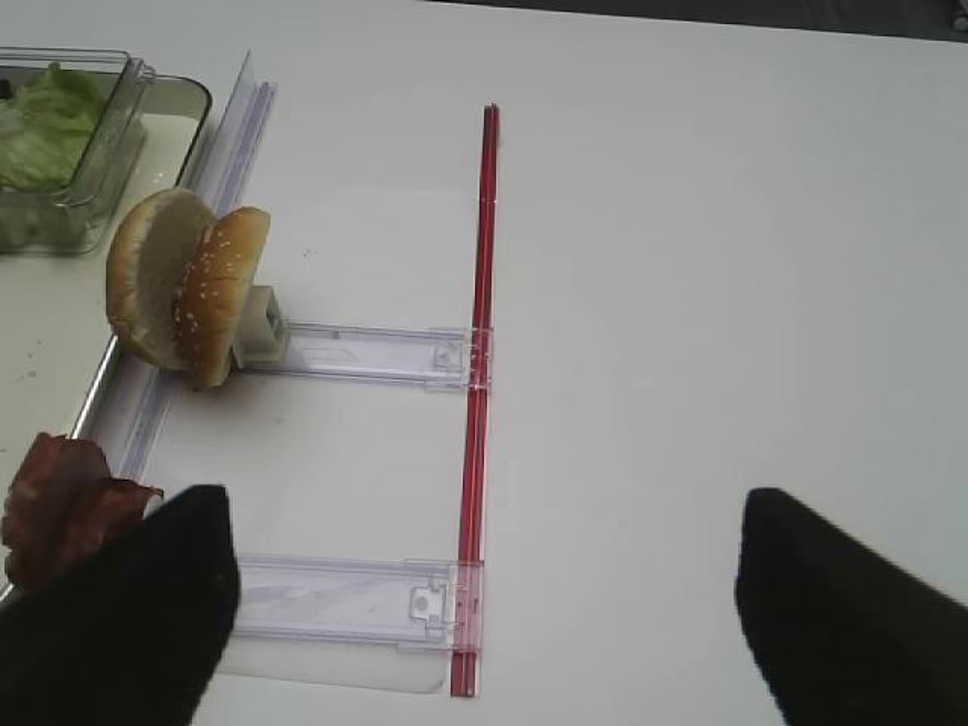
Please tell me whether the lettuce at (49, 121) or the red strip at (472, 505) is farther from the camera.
The lettuce
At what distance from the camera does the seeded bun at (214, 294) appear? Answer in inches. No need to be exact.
13 in
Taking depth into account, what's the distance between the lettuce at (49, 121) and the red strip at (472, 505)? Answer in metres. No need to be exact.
0.35 m
